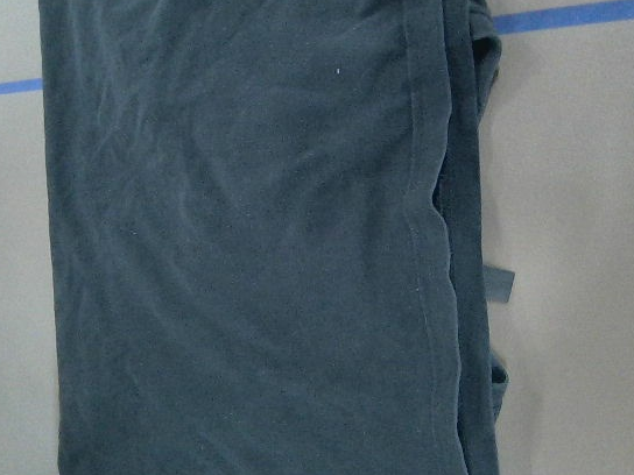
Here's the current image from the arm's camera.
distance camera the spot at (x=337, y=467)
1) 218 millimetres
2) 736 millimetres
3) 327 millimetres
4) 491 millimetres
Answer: 3
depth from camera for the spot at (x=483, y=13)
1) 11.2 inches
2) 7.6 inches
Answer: 1
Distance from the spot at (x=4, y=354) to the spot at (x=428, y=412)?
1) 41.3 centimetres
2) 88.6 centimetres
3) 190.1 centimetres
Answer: 1
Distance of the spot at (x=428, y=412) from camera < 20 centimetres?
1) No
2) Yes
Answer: 1
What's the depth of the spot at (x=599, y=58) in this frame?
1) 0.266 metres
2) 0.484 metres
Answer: 1
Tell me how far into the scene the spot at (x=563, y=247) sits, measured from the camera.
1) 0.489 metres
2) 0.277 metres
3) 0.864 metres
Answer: 2
